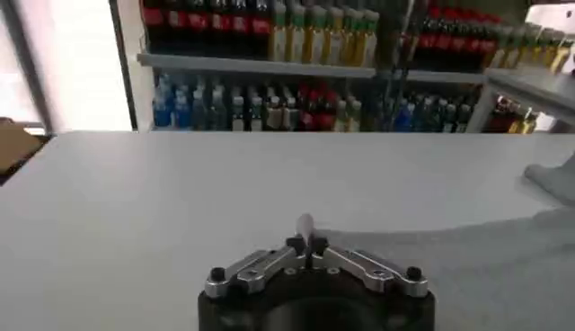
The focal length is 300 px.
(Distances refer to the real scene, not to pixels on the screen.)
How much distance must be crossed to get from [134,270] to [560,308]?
314 millimetres

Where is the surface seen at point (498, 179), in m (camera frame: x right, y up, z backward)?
(0.272, -0.013, -0.381)

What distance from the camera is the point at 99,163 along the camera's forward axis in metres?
0.319

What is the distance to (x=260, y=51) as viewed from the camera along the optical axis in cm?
109.9

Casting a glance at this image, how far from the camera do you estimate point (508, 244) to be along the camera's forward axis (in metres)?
0.275

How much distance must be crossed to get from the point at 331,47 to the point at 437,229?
984 millimetres

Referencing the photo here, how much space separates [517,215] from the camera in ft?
1.041

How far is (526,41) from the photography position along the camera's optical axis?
4.226 ft

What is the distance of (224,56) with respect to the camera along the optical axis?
1.044 m

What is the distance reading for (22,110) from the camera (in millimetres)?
1585

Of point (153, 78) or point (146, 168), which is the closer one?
point (146, 168)

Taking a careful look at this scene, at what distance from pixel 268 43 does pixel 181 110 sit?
0.407 m

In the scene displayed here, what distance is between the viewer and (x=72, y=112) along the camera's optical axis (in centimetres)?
163.2

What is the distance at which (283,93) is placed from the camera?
48.78 inches

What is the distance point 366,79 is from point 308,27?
0.342 metres

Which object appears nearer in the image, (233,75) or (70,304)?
(70,304)

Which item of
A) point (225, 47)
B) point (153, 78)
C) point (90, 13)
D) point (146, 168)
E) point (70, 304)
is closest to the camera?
point (70, 304)

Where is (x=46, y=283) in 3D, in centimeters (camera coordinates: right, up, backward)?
(-16.1, -7.6, -19.5)

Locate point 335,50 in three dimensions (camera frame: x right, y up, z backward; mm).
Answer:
(179, 450, -1125)

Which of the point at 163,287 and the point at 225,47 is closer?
the point at 163,287

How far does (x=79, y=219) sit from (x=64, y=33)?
65.62 inches

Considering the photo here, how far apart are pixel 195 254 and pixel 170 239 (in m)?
0.027

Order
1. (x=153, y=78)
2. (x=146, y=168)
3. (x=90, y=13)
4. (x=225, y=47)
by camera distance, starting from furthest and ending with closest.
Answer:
(x=90, y=13)
(x=153, y=78)
(x=225, y=47)
(x=146, y=168)
